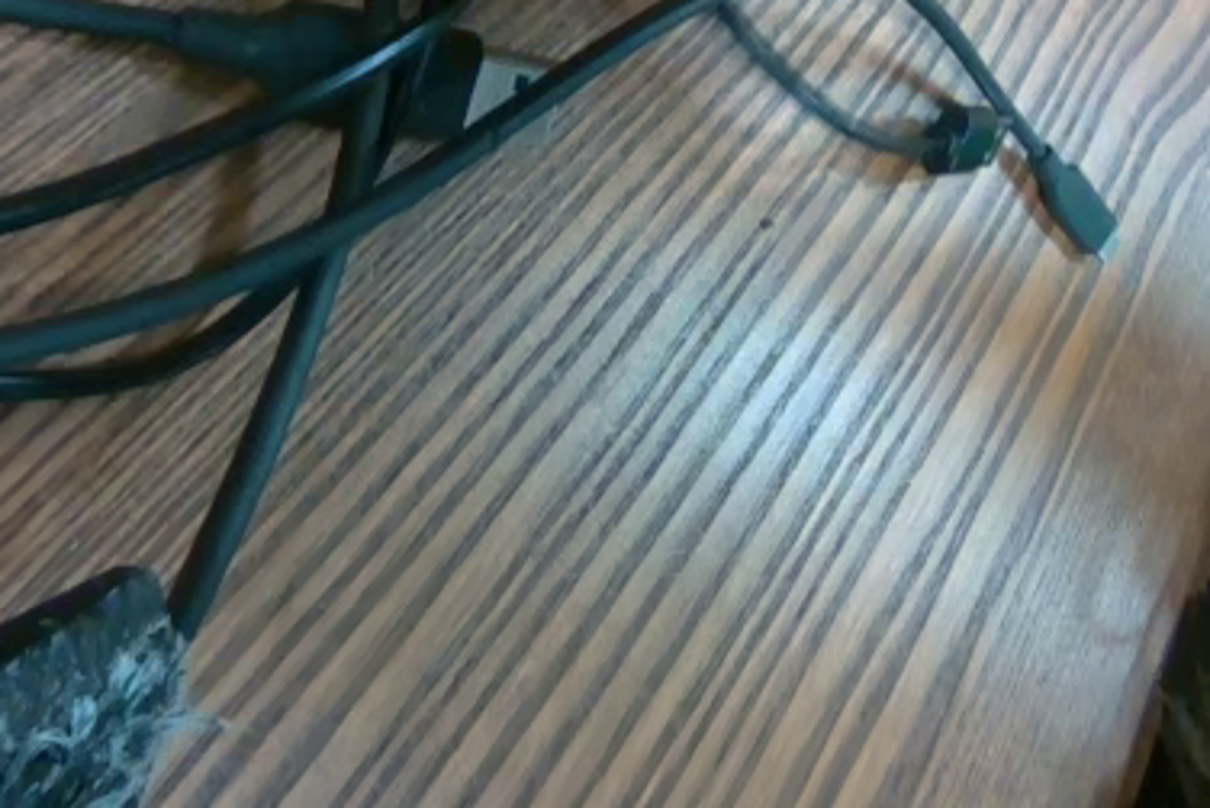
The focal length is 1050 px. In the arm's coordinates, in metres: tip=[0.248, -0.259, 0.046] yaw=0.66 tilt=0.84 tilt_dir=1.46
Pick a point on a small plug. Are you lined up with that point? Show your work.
Small plug: pixel (1079, 210)
Where the gripper would land, going straight down: (396, 543)
Error right in the image ≈ 0.176 m
Error up in the image ≈ 0.066 m
Image right, in the arm's axes = (cos(yaw), sin(yaw)) = (cos(0.66), sin(0.66)) = (0.790, 0.613)
Image up, in the arm's axes = (-sin(yaw), cos(yaw)) = (-0.613, 0.790)
Move = error right · image right + error up · image up = 0.176 · (0.790, 0.613) + 0.066 · (-0.613, 0.790) = (0.099, 0.160) m
Goal = tip + move = (0.248, -0.259) + (0.099, 0.160) = (0.347, -0.099) m
Length of the move = √(0.099² + 0.160²) = 0.188 m
Lined up (within 0.02 m)? 0.188 ≥ 0.02, so no
